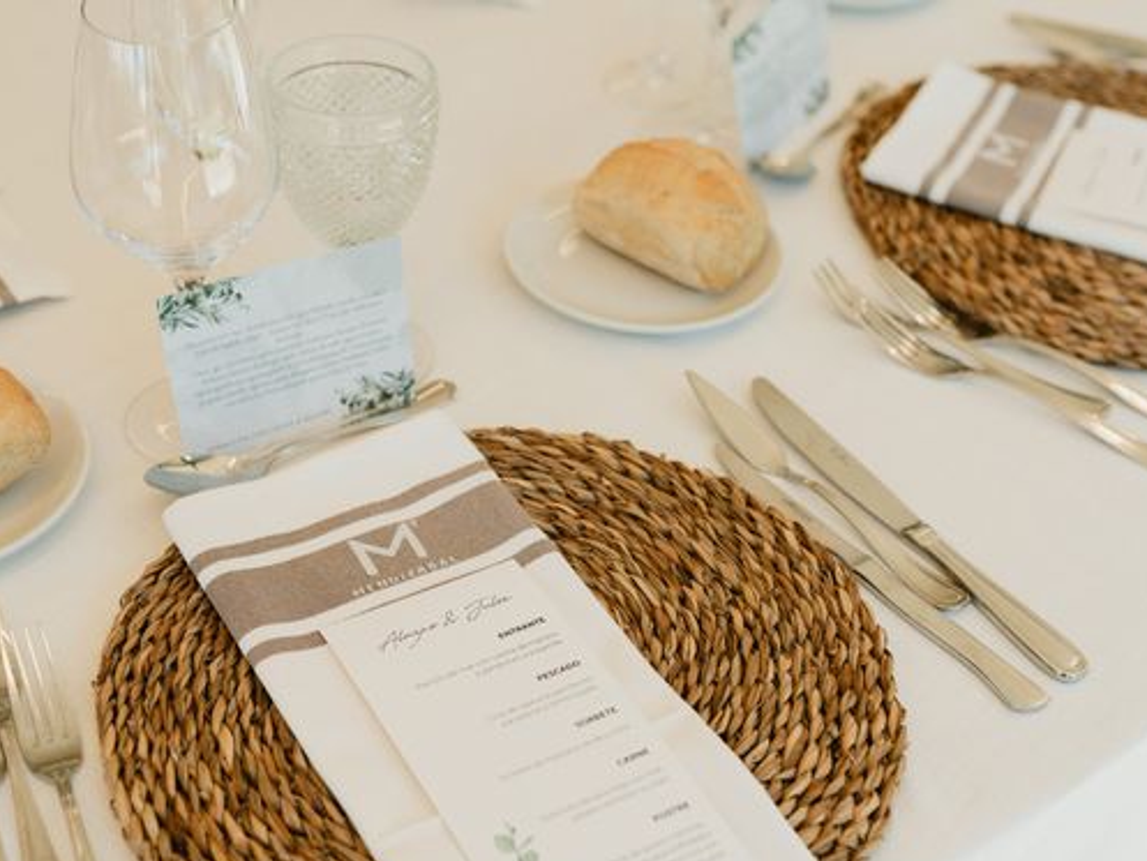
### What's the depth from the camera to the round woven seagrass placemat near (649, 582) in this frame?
around 1.121 meters

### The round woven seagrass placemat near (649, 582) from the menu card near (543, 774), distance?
around 0.140 meters

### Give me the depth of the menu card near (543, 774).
around 1.019 meters

